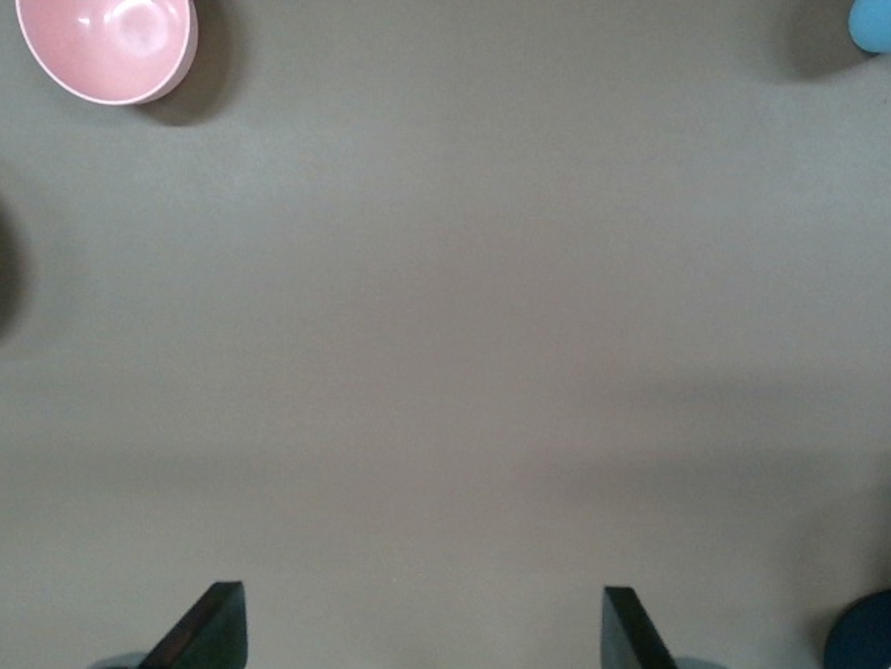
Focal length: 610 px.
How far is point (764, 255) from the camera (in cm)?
54.9
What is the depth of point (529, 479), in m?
0.61
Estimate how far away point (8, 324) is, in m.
0.58
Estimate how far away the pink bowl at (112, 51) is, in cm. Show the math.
Real span ≈ 13.1 cm
Edges: (32, 52), (193, 52)
Span in pixels = 193 - 32 = 161 px
Depth = focal length × real span / span in pixels = 610 × 13.1 / 161 = 49.6 cm
